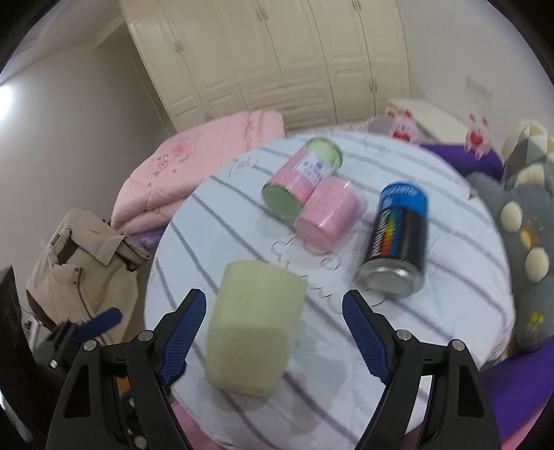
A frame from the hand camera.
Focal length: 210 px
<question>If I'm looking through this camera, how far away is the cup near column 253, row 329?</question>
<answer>~14.4 centimetres.</answer>
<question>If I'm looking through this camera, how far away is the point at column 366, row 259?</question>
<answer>~17.9 centimetres.</answer>
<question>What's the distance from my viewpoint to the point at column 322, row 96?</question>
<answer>~160.1 centimetres.</answer>
